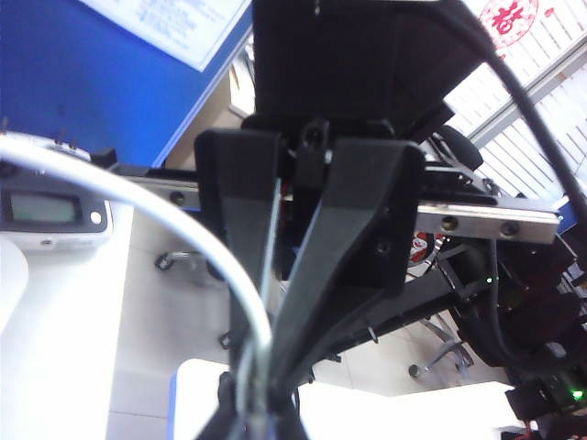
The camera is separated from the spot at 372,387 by 2.00 meters.
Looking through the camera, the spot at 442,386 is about 2.43 meters away.
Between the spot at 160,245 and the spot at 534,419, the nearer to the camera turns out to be the spot at 534,419.
